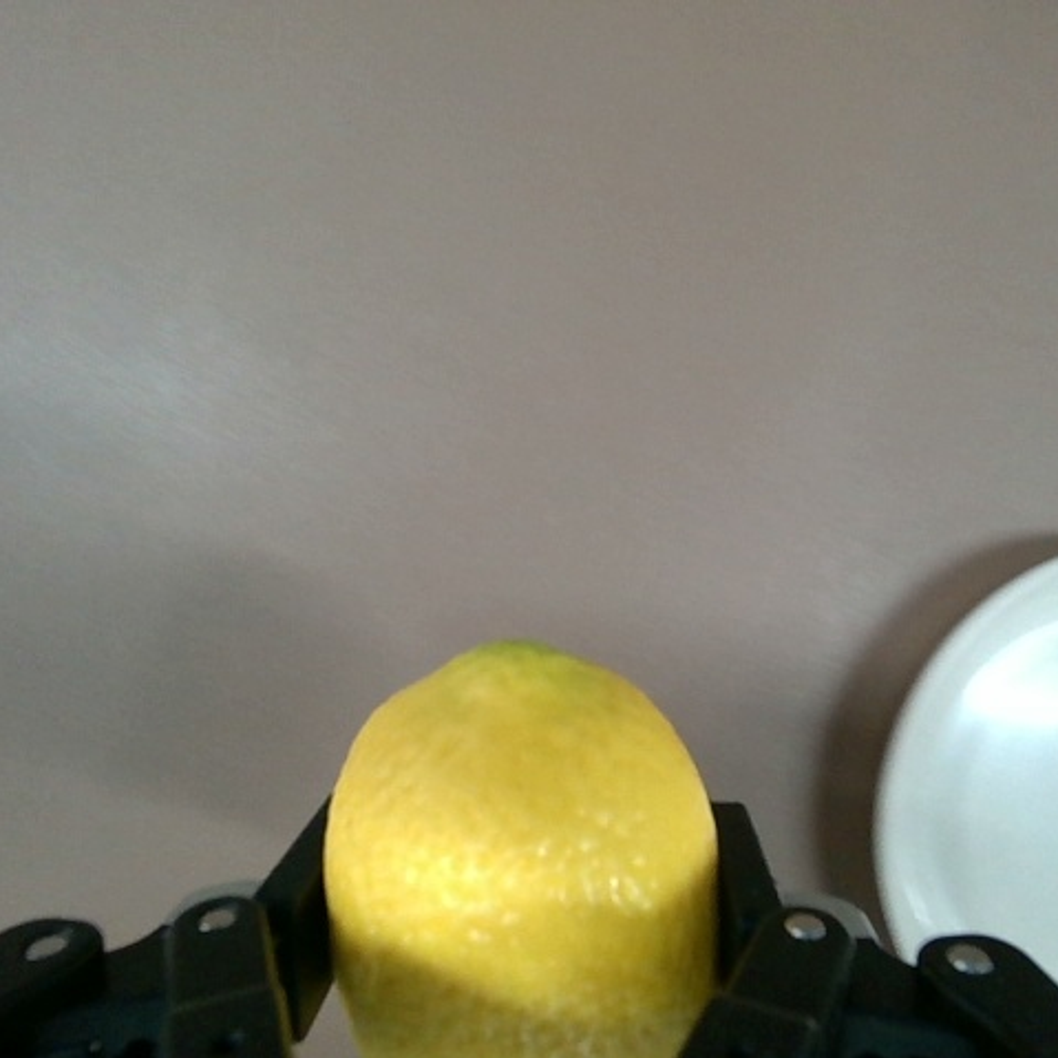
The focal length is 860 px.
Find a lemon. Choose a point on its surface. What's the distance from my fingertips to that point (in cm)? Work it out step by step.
Where the fingertips would meet: pixel (536, 863), depth ~ 16.4 cm
Lemon: pixel (522, 840), depth ~ 11.3 cm
Forward = object depth - fingertip depth = 11.3 - 16.4 = -5.1 cm
Right of the fingertips ~ 0.1 cm
Down from the fingertips ~ -2.2 cm
Straight-line distance = sqrt(forward**2 + right**2 + down**2) = sqrt((-5.1)**2 + 0.1**2 + (-2.2)**2) = 5.6 cm
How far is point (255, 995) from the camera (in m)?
0.095
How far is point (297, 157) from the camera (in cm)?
27.9
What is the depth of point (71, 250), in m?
0.270
